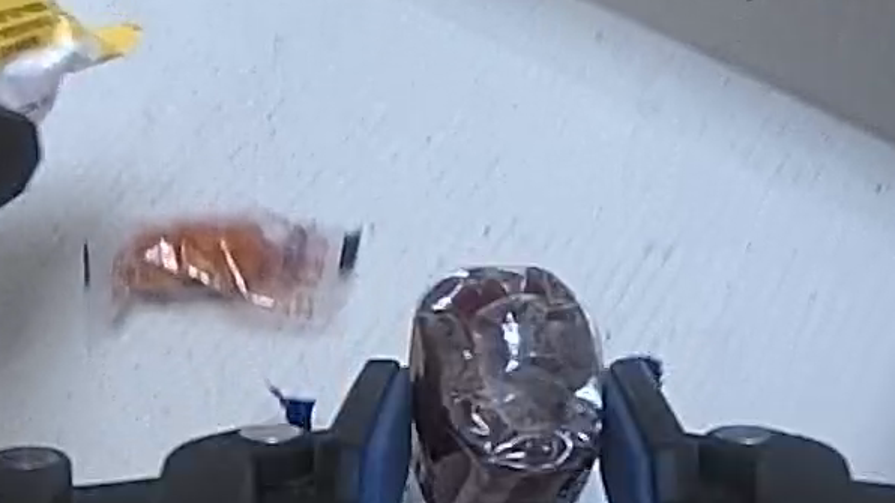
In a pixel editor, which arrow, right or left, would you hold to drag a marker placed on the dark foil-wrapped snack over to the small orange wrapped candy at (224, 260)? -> Left
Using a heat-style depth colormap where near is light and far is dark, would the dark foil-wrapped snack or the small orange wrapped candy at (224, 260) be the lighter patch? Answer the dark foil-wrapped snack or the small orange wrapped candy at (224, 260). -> The dark foil-wrapped snack
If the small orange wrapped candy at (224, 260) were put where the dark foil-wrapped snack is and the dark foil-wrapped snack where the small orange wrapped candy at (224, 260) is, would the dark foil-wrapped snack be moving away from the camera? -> Yes
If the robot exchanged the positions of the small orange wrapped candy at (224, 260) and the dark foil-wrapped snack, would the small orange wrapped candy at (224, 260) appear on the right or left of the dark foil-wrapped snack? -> Right
